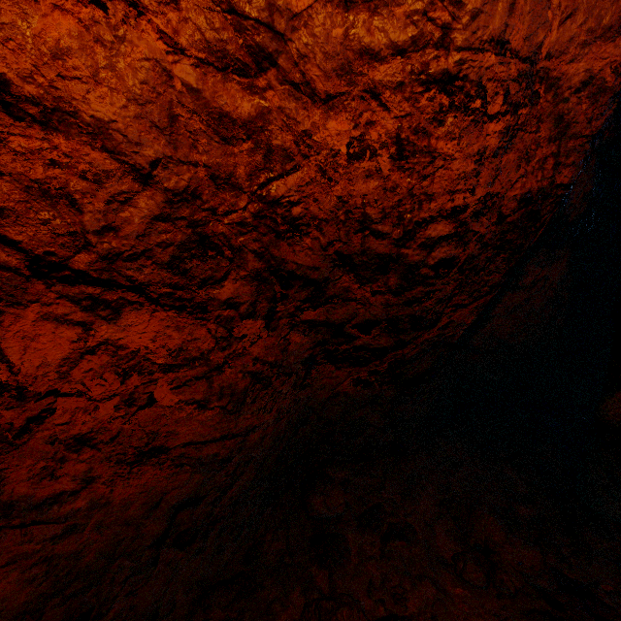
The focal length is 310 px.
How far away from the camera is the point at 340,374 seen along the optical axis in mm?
2076

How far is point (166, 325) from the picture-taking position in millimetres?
1333

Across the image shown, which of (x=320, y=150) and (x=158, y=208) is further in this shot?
(x=320, y=150)

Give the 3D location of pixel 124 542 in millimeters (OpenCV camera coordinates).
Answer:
(-812, 1016, 1357)

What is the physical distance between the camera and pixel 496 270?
200cm

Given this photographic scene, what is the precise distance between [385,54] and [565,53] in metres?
1.00

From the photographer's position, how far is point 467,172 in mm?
1529

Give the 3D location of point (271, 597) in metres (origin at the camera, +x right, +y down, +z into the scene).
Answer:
(-0.20, 1.46, 1.58)

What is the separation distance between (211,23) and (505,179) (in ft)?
5.10

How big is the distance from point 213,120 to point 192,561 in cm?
206

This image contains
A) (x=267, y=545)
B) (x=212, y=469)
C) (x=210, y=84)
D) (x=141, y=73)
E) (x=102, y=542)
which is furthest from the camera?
(x=267, y=545)

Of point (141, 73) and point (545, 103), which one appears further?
point (545, 103)

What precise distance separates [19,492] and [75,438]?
218mm

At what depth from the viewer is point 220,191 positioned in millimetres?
1283

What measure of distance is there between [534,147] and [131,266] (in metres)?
2.10

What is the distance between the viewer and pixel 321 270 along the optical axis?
164cm

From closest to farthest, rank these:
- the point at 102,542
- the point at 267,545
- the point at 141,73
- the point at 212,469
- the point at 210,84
the point at 141,73
the point at 210,84
the point at 102,542
the point at 212,469
the point at 267,545

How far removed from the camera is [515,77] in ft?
4.66

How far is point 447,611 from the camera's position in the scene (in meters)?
1.47

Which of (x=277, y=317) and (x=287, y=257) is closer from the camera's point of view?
(x=287, y=257)

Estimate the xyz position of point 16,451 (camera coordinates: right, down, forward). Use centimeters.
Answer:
(-103, 50, 109)

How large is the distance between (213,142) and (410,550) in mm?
2269

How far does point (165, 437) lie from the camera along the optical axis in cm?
141
